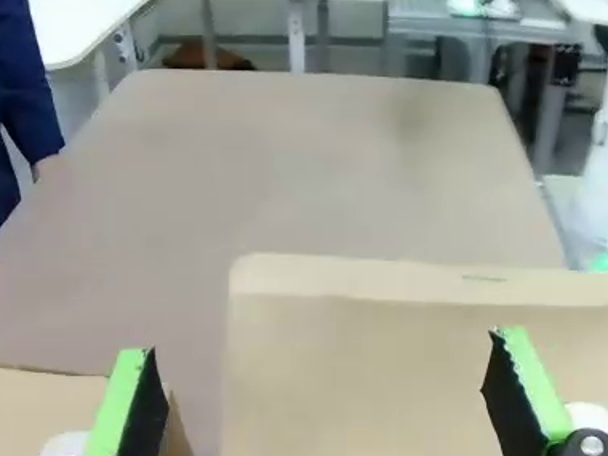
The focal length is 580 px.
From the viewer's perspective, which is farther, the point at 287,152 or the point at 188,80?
the point at 188,80

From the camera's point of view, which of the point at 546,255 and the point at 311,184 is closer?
the point at 546,255

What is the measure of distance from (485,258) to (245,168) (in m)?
0.291

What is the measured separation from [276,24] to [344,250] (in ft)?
9.754

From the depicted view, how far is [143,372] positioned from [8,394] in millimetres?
253

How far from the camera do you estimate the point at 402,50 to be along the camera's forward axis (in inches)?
101.27

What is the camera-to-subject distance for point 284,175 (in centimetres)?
66.0

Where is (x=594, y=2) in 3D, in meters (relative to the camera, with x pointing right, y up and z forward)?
(0.996, 0.760, 1.706)

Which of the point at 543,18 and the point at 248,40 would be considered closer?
the point at 543,18

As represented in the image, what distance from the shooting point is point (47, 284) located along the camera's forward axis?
0.515m

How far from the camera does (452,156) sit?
27.23 inches

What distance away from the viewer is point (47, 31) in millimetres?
1210

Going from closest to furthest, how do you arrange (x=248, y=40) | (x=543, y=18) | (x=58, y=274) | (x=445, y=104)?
(x=58, y=274) → (x=445, y=104) → (x=543, y=18) → (x=248, y=40)

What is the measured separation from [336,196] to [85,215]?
0.274 metres

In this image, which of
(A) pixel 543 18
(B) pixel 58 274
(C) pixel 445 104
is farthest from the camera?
(A) pixel 543 18

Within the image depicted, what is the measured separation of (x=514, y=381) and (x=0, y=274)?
536mm

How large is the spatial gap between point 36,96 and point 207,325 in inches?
16.58

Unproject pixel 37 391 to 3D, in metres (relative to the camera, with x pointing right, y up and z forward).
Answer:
(-0.162, -0.101, 0.320)

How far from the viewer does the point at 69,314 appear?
0.485 m

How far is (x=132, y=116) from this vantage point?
30.86 inches

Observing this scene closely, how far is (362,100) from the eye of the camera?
0.815 meters

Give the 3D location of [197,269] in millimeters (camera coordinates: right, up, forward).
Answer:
(-99, -39, 534)

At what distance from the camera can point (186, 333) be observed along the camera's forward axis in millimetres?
472
